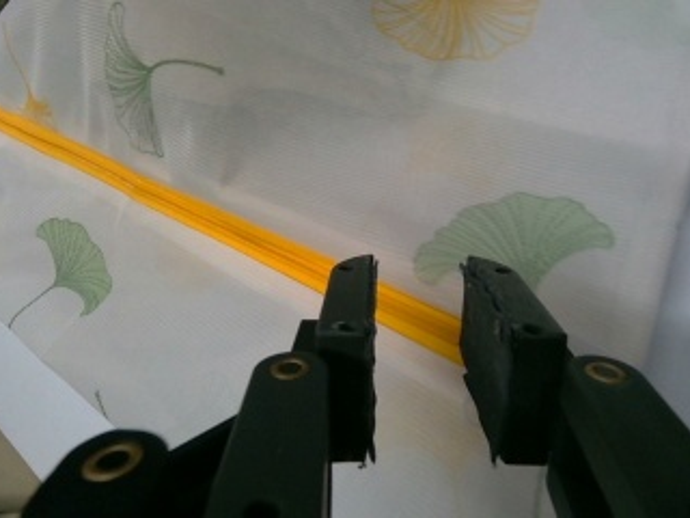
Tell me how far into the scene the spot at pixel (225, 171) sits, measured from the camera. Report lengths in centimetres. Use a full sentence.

The distance from the camera to the spot at pixel (225, 171) is 22.2 centimetres.

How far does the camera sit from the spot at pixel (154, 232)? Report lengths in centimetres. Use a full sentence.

In camera coordinates, the spot at pixel (154, 232) has a depth of 23.6 centimetres.

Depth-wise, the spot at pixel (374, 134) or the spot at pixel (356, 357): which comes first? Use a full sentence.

Between the spot at pixel (374, 134) and the spot at pixel (356, 357), the one more in the foreground is the spot at pixel (356, 357).

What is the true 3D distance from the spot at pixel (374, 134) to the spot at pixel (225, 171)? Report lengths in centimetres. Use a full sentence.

The distance separating the spot at pixel (374, 134) and the spot at pixel (225, 171) is roughly 7.5 centimetres.

